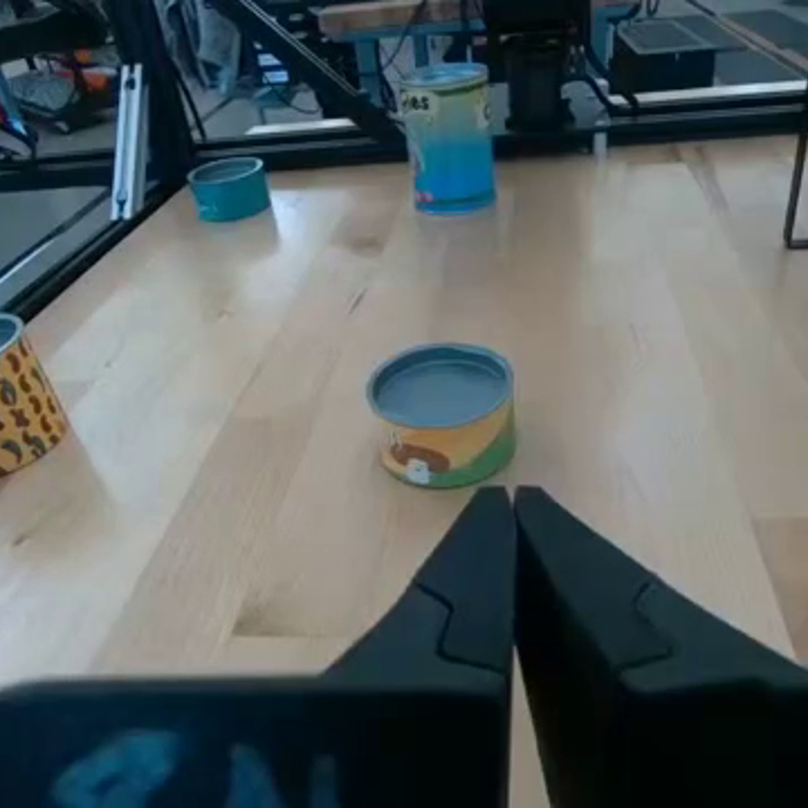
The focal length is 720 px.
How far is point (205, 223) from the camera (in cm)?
61.6
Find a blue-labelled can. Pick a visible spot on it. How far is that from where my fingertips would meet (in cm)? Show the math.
Where the fingertips would meet: pixel (517, 523), depth ~ 10.9 cm
Blue-labelled can: pixel (443, 99), depth ~ 52.3 cm
Ahead = object depth - fingertip depth = 52.3 - 10.9 = 41.4 cm
Right of the fingertips ~ -1.4 cm
Down from the fingertips ~ -23.6 cm
Total distance = sqrt(ahead**2 + right**2 + down**2) = sqrt(41.4**2 + (-1.4)**2 + (-23.6)**2) = 47.7 cm
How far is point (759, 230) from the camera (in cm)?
49.0
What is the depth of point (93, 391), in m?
0.408
